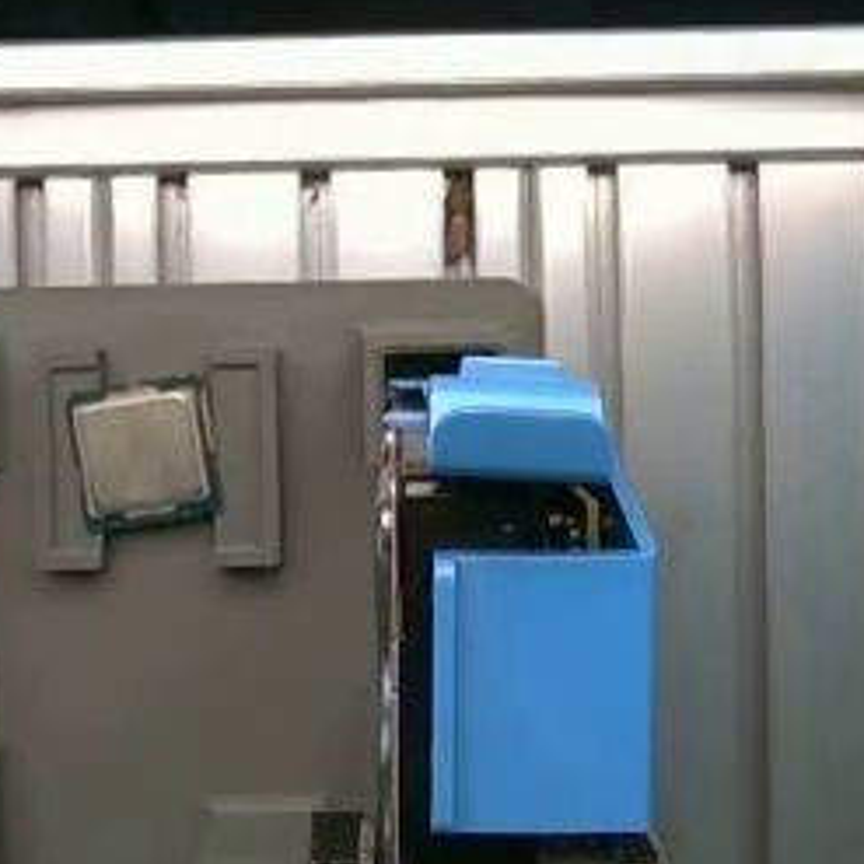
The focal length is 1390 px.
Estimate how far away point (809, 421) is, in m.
0.388
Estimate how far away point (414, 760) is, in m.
0.121
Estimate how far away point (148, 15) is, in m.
1.197
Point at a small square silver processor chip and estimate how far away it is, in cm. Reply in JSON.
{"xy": [138, 438], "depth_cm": 36.4}
